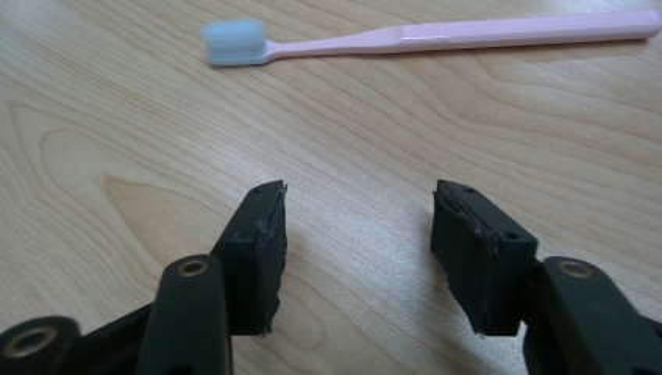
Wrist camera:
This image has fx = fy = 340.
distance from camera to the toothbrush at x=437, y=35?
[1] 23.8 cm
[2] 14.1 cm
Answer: 2
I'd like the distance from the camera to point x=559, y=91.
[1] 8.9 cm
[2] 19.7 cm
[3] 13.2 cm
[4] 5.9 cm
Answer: 3
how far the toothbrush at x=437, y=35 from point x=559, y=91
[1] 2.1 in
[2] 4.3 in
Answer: 1
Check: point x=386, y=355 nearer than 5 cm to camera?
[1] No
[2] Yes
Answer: 1
